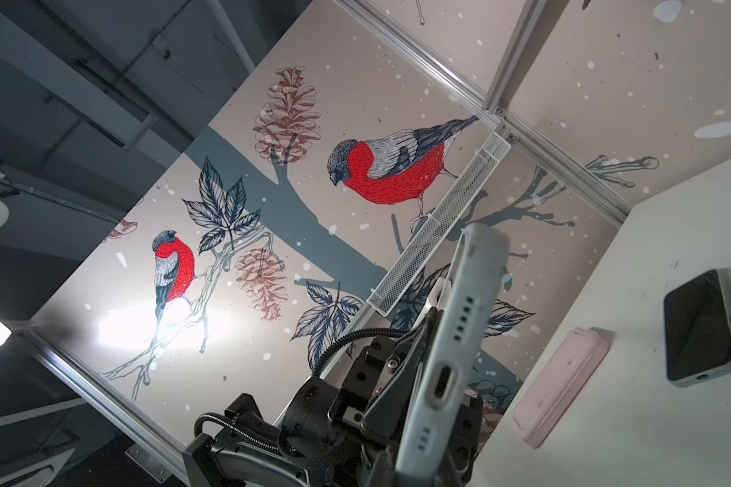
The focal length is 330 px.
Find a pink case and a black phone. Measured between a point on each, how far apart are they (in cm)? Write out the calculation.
Pink case: at (567, 371), depth ≈ 52.6 cm
Black phone: at (700, 320), depth ≈ 38.5 cm
Difference in the image plane ≈ 12.8 cm
Depth difference = 52.6 - 38.5 = 14.1 cm
Straight-line distance = sqrt(difference in the image plane^2 + depth difference^2) = sqrt(12.8^2 + 14.1^2) = 19.0 cm
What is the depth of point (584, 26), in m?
0.558
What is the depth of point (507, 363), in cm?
77.7
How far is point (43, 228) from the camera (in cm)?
200.2
